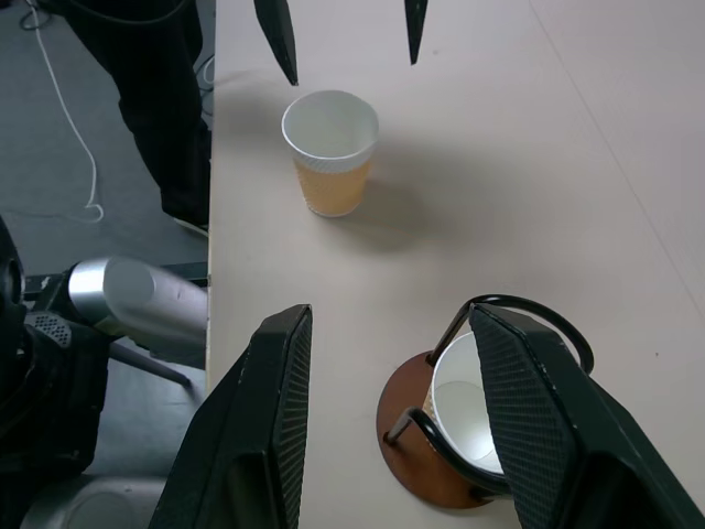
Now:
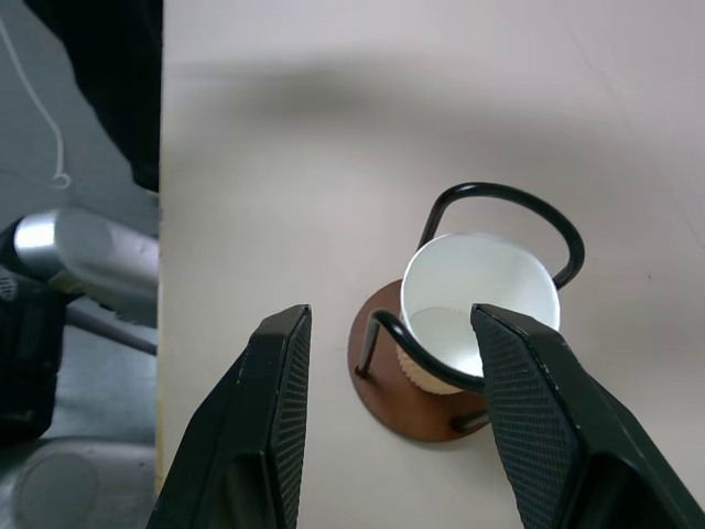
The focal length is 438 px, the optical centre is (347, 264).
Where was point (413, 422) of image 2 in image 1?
[435, 489]
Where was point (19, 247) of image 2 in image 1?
[72, 294]
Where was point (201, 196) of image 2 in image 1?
[244, 263]
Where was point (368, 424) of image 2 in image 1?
[393, 489]
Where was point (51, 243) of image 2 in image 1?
[101, 291]
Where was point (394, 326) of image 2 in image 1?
[426, 425]
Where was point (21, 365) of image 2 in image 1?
[73, 408]
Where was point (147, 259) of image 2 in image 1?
[184, 304]
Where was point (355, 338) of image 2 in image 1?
[383, 406]
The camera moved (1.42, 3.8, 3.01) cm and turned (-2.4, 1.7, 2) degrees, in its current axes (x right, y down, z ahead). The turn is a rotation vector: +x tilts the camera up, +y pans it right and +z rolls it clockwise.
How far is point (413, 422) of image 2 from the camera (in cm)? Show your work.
In image 1: (435, 489)
Lens distortion: small
With the camera's turn undone = (435, 489) rotated by (2.4, -1.7, -2) degrees = (427, 462)
Parallax in y = 462 - 422 = 40 px
Pixels from centre = 462 - 264 = 198 px
Depth = (focal length * move down - pixels from centre * move ahead) / parallax = (438 * 3.8 - 198 * 3.01) / 40 = (1664.4 - 595.98) / 40 = 1068.42 / 40 = 26.7 cm
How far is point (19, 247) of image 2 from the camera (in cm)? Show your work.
In image 1: (72, 294)
Lens distortion: small
With the camera's turn undone = (72, 294) rotated by (2.4, -1.7, -2) degrees = (55, 286)
Parallax in y = 286 - 247 = 39 px
Pixels from centre = 286 - 264 = 22 px
Depth = (focal length * move down - pixels from centre * move ahead) / parallax = (438 * 3.8 - 22 * 3.01) / 39 = (1664.4 - 66.22) / 39 = 1598.18 / 39 = 41.0 cm
